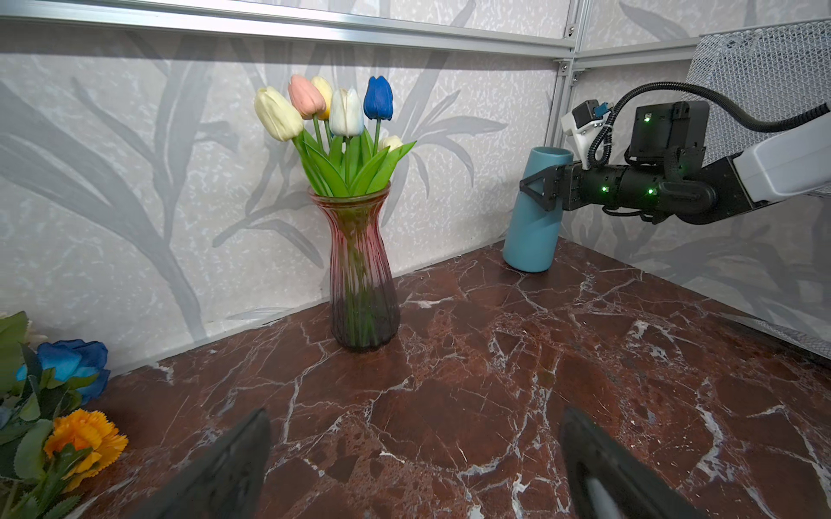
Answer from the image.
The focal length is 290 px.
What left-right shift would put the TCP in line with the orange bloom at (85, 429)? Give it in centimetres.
31.4 cm left, approximately.
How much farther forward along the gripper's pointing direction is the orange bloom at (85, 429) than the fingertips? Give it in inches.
Around 4.8 in forward.
